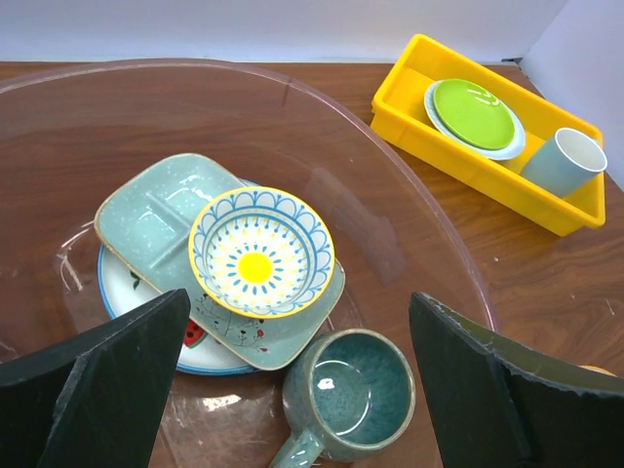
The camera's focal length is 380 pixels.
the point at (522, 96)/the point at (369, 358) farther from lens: the point at (522, 96)
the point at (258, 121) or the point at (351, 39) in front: the point at (258, 121)
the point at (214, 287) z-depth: 0.304 m
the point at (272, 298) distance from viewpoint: 0.338 m
